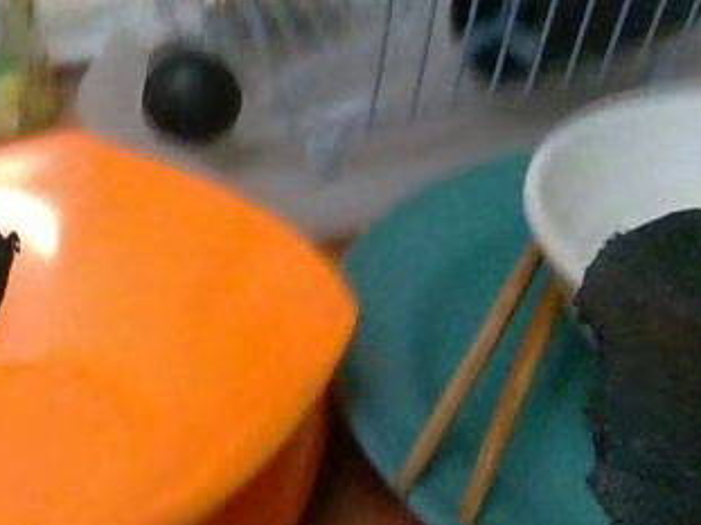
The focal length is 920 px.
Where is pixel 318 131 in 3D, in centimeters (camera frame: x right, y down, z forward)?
(-1.5, -6.0, 41.4)

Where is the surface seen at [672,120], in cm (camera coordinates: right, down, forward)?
(10.5, -4.8, 31.1)

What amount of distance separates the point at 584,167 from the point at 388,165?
12.6 cm

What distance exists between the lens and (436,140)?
0.427m

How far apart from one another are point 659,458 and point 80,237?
0.813ft

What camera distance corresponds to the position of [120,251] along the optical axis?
301mm

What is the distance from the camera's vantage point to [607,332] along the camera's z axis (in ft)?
0.320

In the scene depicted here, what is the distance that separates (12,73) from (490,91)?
260mm

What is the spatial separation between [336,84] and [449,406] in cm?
26.4

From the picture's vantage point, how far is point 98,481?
256 mm

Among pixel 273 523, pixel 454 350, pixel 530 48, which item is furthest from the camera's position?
pixel 530 48

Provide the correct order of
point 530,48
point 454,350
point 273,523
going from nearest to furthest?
point 273,523 → point 454,350 → point 530,48

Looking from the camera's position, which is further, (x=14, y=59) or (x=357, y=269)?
(x=14, y=59)

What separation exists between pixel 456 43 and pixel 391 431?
276 mm

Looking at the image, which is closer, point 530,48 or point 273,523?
point 273,523

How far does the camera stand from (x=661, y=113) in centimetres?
31.0

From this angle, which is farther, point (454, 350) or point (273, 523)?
point (454, 350)

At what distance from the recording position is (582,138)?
0.299 metres

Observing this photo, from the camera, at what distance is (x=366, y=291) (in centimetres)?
29.4

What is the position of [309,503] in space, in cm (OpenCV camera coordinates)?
(-1.2, 6.6, 26.0)

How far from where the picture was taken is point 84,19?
596mm

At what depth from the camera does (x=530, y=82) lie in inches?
17.74

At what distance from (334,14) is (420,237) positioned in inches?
10.09
